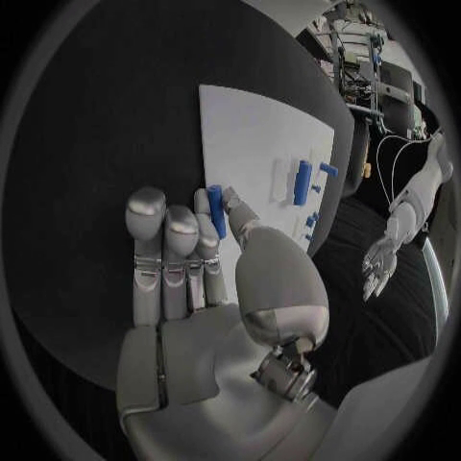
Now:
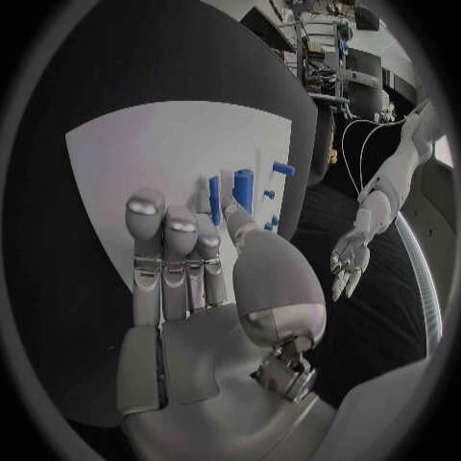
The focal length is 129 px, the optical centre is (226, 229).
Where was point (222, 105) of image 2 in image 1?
[293, 108]
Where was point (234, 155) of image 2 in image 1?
[297, 148]
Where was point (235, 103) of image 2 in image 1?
[300, 108]
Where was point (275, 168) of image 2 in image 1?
[321, 168]
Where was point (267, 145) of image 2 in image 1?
[317, 146]
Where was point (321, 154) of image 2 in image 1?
[355, 165]
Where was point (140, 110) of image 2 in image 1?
[249, 95]
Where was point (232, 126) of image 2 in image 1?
[298, 125]
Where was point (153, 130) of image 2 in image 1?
[255, 112]
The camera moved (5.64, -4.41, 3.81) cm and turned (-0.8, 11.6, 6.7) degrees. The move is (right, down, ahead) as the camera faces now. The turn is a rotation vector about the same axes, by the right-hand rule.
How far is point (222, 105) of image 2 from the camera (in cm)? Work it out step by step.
Match in image 1: (293, 108)
Lens distortion: too large to triangulate
Depth by eye ≈ 12.2 cm
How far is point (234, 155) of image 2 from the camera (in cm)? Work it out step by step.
Match in image 1: (297, 148)
Lens distortion: too large to triangulate
Depth by eye ≈ 16.1 cm
